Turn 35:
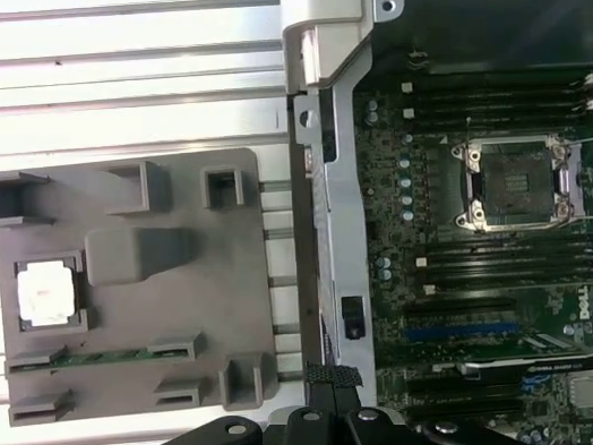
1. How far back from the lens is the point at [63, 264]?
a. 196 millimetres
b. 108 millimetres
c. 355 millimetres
c.
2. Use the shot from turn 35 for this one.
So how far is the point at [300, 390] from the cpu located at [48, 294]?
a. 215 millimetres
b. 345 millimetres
a.
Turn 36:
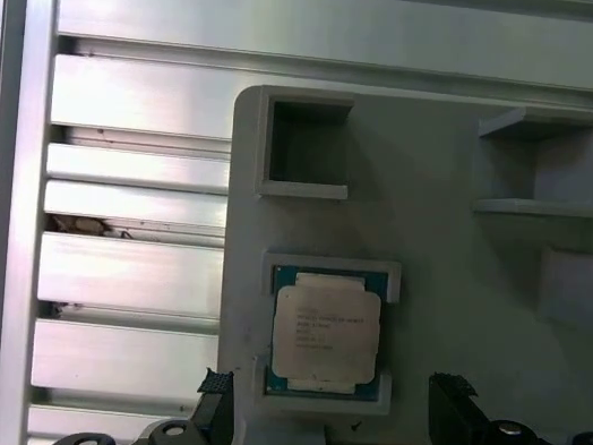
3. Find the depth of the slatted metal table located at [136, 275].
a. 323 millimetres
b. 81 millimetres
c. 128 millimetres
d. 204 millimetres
d.
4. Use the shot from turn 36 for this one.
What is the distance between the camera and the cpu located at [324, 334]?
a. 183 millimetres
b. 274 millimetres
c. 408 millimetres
a.
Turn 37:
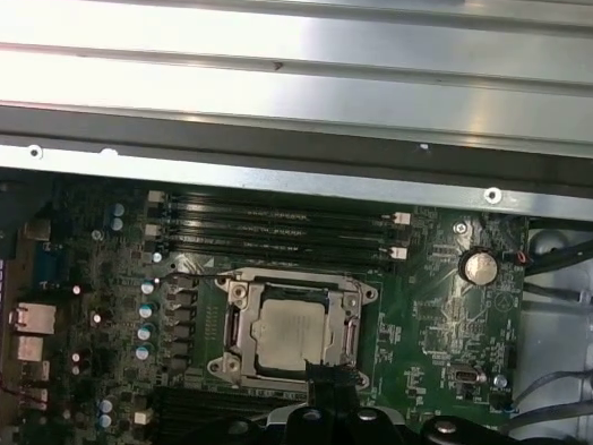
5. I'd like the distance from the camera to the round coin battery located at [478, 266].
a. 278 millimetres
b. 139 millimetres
a.
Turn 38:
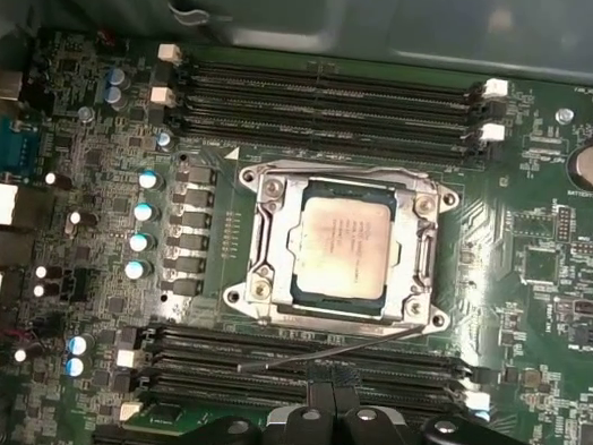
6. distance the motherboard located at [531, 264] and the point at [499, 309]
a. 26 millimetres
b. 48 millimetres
a.
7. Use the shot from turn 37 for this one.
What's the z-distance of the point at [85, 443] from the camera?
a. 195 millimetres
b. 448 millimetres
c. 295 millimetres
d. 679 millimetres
c.
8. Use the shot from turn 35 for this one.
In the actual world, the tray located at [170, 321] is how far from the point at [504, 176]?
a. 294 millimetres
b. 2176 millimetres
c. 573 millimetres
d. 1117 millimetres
a.
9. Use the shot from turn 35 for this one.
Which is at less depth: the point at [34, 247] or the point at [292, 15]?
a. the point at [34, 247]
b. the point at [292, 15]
b.
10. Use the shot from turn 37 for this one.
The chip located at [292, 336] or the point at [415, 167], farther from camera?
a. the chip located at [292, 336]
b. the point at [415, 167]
a.
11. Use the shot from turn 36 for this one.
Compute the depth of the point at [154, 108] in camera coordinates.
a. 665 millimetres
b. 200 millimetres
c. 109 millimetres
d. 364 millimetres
b.
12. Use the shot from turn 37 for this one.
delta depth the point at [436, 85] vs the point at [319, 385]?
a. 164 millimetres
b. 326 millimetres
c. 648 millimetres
a.
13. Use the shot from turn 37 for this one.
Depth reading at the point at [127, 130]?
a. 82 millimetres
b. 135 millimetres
b.
